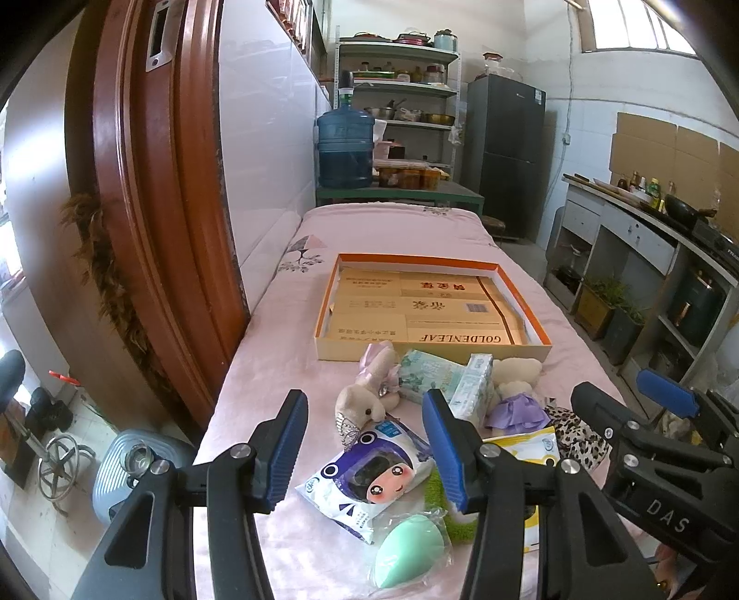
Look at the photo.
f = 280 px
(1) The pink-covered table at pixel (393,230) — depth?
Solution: The estimated depth of the pink-covered table at pixel (393,230) from the camera is 0.708 metres.
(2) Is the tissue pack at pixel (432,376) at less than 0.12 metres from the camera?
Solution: No
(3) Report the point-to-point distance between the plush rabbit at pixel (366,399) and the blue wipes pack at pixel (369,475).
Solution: The plush rabbit at pixel (366,399) and the blue wipes pack at pixel (369,475) are 0.064 metres apart.
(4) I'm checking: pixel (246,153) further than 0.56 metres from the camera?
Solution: No
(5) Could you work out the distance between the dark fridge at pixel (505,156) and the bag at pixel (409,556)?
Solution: The distance of the dark fridge at pixel (505,156) from the bag at pixel (409,556) is about 2.535 metres.
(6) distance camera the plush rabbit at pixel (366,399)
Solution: The z-distance from the camera to the plush rabbit at pixel (366,399) is 0.231 metres.
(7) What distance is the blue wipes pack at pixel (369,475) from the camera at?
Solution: The depth of the blue wipes pack at pixel (369,475) is 0.198 metres.
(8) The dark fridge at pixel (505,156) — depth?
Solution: Relative to the camera, the dark fridge at pixel (505,156) sits at a depth of 1.833 metres.
